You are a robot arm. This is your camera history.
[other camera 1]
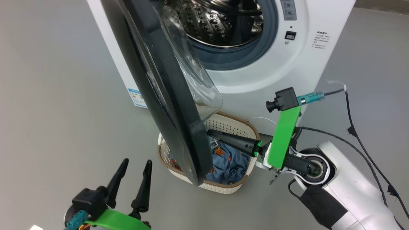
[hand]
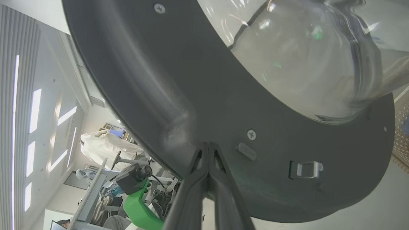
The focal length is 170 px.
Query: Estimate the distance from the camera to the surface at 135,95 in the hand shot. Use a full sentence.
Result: The estimated depth of the surface at 135,95 in the hand shot from the camera is 0.121 metres.
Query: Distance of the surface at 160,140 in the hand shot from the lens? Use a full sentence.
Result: The distance between the lens and the surface at 160,140 in the hand shot is 0.118 metres.
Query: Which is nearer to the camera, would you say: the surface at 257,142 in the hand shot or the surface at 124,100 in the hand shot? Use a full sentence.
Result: Weighing the surface at 257,142 in the hand shot against the surface at 124,100 in the hand shot for camera distance, the nearer is the surface at 124,100 in the hand shot.
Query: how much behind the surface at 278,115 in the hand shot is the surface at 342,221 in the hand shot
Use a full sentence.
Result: From the viewpoint, the surface at 342,221 in the hand shot is farther than the surface at 278,115 in the hand shot by approximately 0.279 metres.
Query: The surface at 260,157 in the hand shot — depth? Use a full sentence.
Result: Along the camera's viewing axis, the surface at 260,157 in the hand shot is 0.143 metres out.
